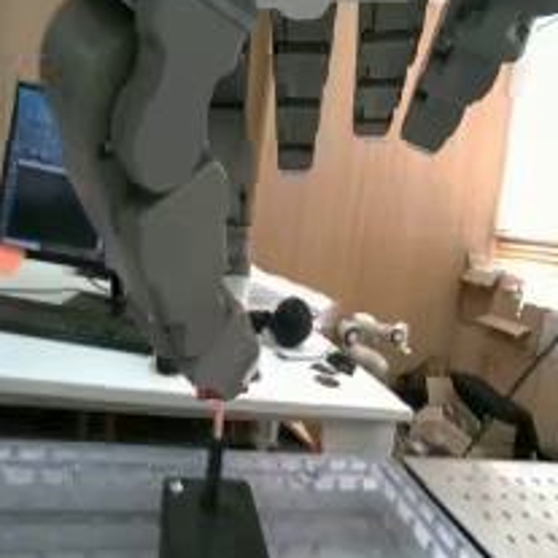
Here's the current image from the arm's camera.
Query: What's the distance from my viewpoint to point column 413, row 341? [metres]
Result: 3.119 metres
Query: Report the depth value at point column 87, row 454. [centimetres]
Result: 31.3 centimetres
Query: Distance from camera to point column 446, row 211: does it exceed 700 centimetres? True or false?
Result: False
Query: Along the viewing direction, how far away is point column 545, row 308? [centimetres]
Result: 261.7 centimetres
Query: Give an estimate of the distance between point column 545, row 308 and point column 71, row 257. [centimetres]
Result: 297.4 centimetres
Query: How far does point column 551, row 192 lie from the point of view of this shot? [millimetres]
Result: 2873 millimetres
